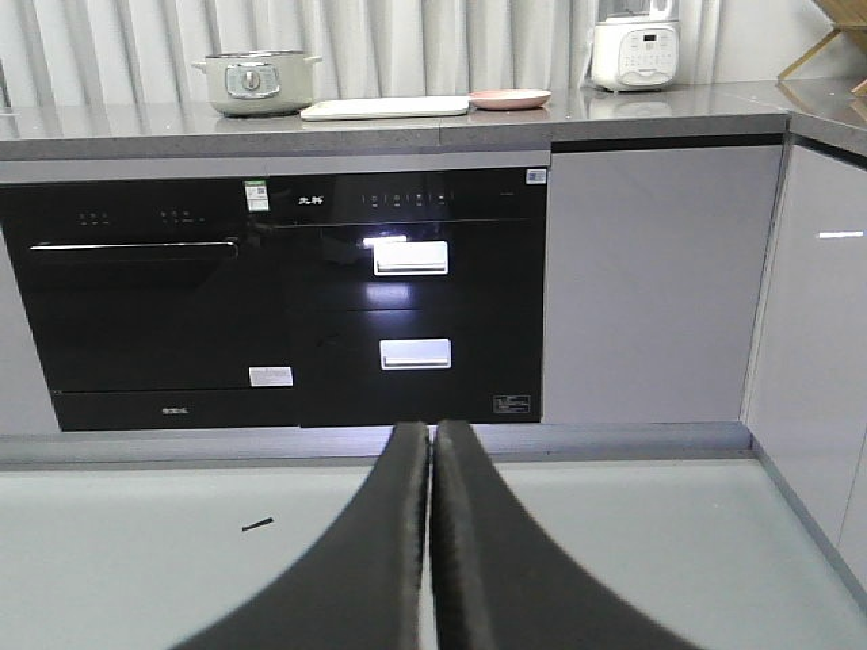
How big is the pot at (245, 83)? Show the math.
True span ≈ 23.3 cm
Opposite edges: (207, 85), (310, 81)
Apparent span = √((310 - 207)² + (85 - 81)²) = 103 px
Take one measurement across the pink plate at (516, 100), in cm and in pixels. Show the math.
True span ≈ 17.1 cm
Opposite edges: (470, 100), (546, 100)
Apparent span = 546 - 470 = 76 px
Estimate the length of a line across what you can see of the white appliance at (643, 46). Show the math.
True span ≈ 20.9 cm
Opposite edges: (594, 46), (678, 46)
Apparent span = 678 - 594 = 84 px
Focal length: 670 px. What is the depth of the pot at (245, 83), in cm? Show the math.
Distance from the camera = focal length · true span / apparent span = 670 · 23.3 / 103 = 151.6 cm
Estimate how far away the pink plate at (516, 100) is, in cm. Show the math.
Distance from the camera = focal length · true span / apparent span = 670 · 17.1 / 76 = 150.8 cm
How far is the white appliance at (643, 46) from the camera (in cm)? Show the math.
Distance from the camera = focal length · true span / apparent span = 670 · 20.9 / 84 = 166.7 cm
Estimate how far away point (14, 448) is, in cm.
168.9
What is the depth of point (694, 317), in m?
1.507
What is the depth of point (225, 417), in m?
1.638
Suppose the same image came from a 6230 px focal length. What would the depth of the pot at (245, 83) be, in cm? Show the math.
Distance from the camera = focal length · true span / apparent span = 6230 · 23.3 / 103 = 1409.3 cm
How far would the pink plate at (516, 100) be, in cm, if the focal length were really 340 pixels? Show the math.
Distance from the camera = focal length · true span / apparent span = 340 · 17.1 / 76 = 76.5 cm
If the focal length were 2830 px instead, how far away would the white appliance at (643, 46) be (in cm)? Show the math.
Distance from the camera = focal length · true span / apparent span = 2830 · 20.9 / 84 = 704.1 cm
